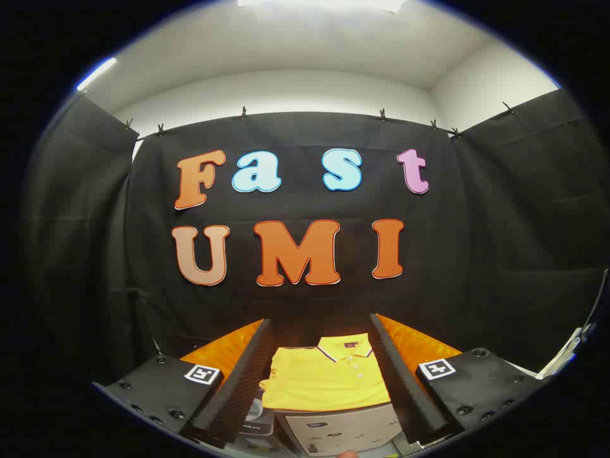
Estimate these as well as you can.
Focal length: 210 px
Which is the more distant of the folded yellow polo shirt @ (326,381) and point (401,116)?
point (401,116)
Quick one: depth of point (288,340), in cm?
approx. 93 cm
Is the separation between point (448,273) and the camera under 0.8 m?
no
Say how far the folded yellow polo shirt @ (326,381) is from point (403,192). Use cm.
approx. 114 cm
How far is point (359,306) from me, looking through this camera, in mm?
approx. 990 mm
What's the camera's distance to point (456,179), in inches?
approx. 46 in
